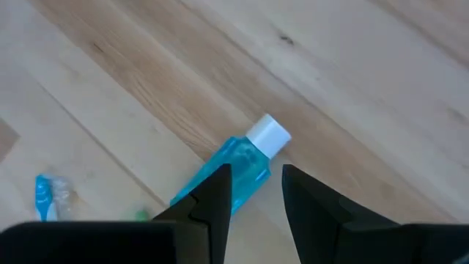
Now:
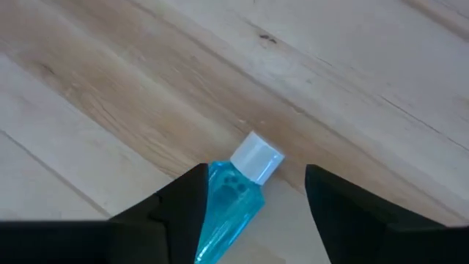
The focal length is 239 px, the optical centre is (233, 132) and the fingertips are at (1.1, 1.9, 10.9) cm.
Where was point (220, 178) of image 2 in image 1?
[237, 149]
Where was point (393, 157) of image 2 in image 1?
[384, 150]
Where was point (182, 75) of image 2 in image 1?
[212, 64]
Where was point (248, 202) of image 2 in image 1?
[257, 171]
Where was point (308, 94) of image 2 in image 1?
[316, 90]
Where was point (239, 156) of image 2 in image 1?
[253, 132]
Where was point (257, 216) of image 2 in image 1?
[264, 185]
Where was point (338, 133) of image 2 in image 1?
[338, 124]
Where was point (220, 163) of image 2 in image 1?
[237, 138]
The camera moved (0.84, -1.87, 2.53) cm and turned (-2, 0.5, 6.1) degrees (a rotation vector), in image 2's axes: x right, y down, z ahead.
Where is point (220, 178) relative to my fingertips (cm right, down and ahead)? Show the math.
Match in image 1: (237, 149)
Lens distortion: small
Without the rotation = (237, 149) rotated by (2, -0.5, -6.1) degrees = (236, 140)
Parallax in y = 140 − 178 = -38 px
Pixels from centre = 140 − 132 = 8 px
Depth = (focal length × move down − pixels from centre × move ahead) ÷ parallax = (239 × (-1.87) − 8 × 2.53) ÷ (-38) = (-446.93 − 20.24) ÷ (-38) = -467.17 ÷ (-38) = 12.3 cm
Right of the camera = (x − centre x) × depth ÷ focal length = (220 − 233) × 12.3 ÷ 239 = -0.7 cm
Down from the camera = (y − centre y) × depth ÷ focal length = (178 − 132) × 12.3 ÷ 239 = 2.4 cm
From the fingertips = (right, down, depth) − fingertips = (-0.7, 2.4, 12.3) − (1.1, 1.9, 10.9) = (-1.8, 0.5, 1.4) cm
Between the fingers? maybe
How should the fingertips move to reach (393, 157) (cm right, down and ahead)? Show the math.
Match in image 1: (384, 150)
Lens distortion: small
Without the rotation = (384, 150) rotated by (2, -0.5, -6.1) degrees = (382, 126)
Parallax in y = 126 − 157 = -31 px
Pixels from centre = 126 − 132 = -6 px
Depth = (focal length × move down − pixels from centre × move ahead) ÷ parallax = (239 × (-1.87) − (-6) × 2.53) ÷ (-31) = (-446.93 − (-15.18)) ÷ (-31) = -431.75 ÷ (-31) = 13.9 cm
Right of the camera = (x − centre x) × depth ÷ focal length = (393 − 233) × 13.9 ÷ 239 = 9.3 cm
Down from the camera = (y − centre y) × depth ÷ focal length = (157 − 132) × 13.9 ÷ 239 = 1.5 cm
From the fingertips = (right, down, depth) − fingertips = (9.3, 1.5, 13.9) − (1.1, 1.9, 10.9) = (8.2, -0.4, 3.0) cm
Between the fingers? no
